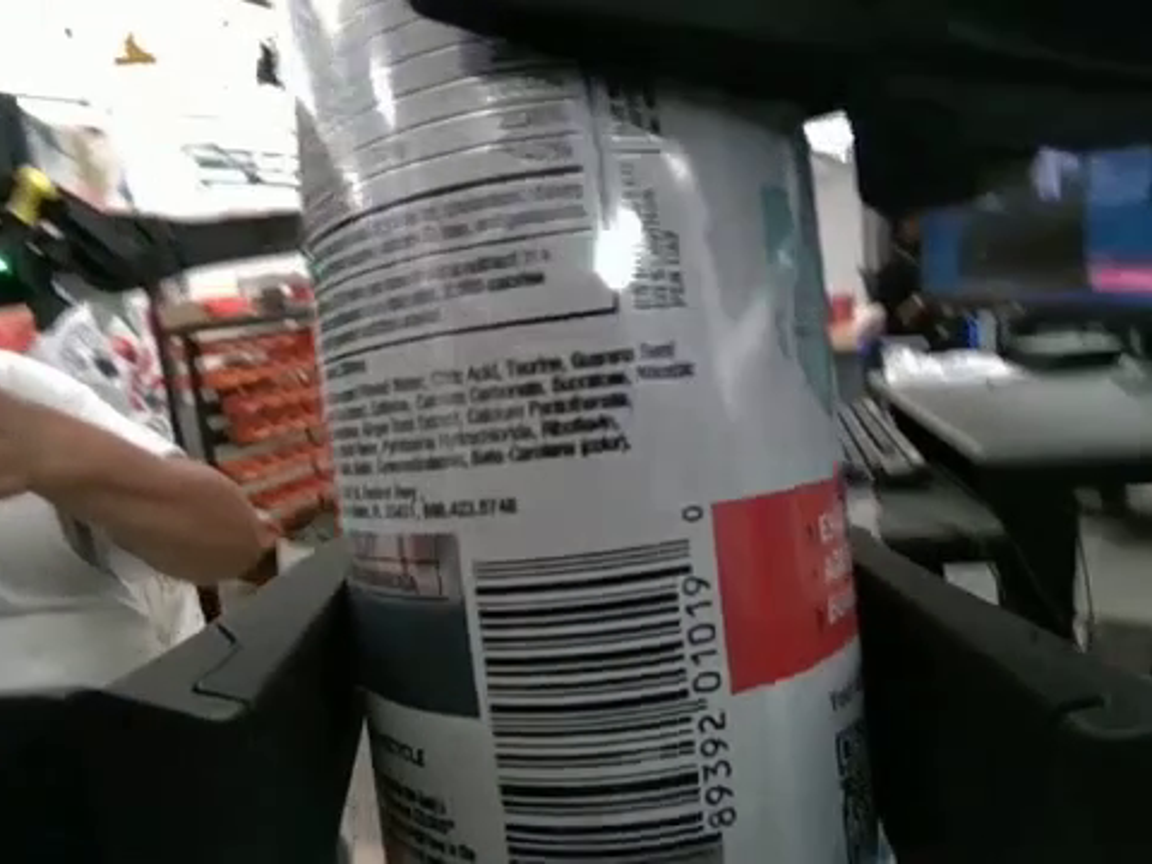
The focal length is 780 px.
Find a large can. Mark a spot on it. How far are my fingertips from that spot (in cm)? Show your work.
Where the fingertips would meet: at (609, 570), depth ≈ 10.9 cm
Large can: at (560, 212), depth ≈ 7.0 cm
Forward = object depth - fingertip depth = 7.0 - 10.9 = -3.9 cm
Right of the fingertips ≈ -0.8 cm
Down from the fingertips ≈ -3.9 cm
Total distance = √(forward² + right² + down²) = √((-3.9)² + (-0.8)² + (-3.9)²) = 5.6 cm
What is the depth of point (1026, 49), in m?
0.082
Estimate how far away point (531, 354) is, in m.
0.070
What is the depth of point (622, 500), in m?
0.070
